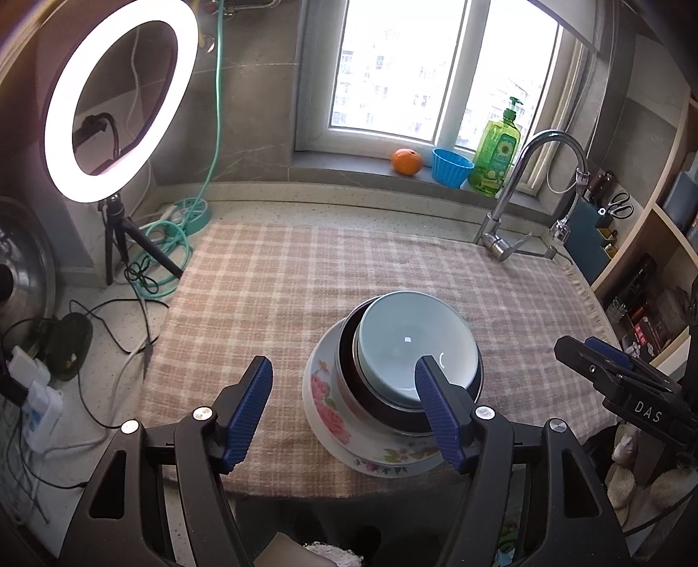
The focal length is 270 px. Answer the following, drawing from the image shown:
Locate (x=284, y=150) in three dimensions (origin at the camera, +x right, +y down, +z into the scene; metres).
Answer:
(-0.131, -0.305, 0.521)

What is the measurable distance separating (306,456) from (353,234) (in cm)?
38.3

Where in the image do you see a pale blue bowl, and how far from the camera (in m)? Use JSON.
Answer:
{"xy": [415, 344], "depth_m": 0.232}

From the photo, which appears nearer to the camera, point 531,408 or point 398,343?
point 398,343

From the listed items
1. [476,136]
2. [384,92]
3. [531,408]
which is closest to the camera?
[531,408]

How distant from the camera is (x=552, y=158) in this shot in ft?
1.96

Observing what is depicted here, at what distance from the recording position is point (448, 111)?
555 millimetres

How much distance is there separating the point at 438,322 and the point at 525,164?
1.302 feet

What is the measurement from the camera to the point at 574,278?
1.806 feet

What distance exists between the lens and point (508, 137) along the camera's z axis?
49.4 cm

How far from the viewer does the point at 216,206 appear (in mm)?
569

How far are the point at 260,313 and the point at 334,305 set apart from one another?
0.10m

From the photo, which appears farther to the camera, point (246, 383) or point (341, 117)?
point (341, 117)

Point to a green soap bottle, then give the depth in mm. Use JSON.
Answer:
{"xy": [497, 157], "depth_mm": 538}

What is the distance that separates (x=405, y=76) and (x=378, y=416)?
724 millimetres

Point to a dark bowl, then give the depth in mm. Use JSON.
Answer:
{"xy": [374, 399], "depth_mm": 192}

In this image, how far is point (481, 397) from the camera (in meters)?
0.31

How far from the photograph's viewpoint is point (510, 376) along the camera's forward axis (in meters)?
0.34

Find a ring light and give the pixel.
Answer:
[117, 96]

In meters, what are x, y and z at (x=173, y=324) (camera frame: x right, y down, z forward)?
(-0.238, 0.048, 0.320)

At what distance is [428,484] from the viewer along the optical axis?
24.0 centimetres
